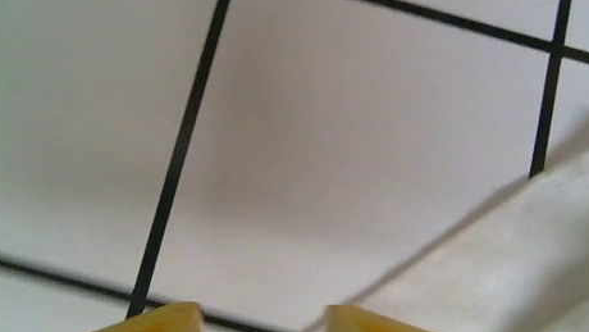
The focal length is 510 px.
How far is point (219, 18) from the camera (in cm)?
14.7
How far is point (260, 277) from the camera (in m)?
0.14
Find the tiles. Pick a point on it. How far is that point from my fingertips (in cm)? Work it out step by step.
Where the fingertips would meet: at (262, 328), depth ≈ 9.4 cm
Tiles: at (360, 116), depth ≈ 14.4 cm
Ahead = object depth - fingertip depth = 14.4 - 9.4 = 5.0 cm
Right of the fingertips ≈ 2.9 cm
Down from the fingertips ≈ -4.2 cm
Straight-line distance = √(ahead² + right² + down²) = √(5.0² + 2.9² + (-4.2)²) = 7.1 cm
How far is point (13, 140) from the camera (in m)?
0.14
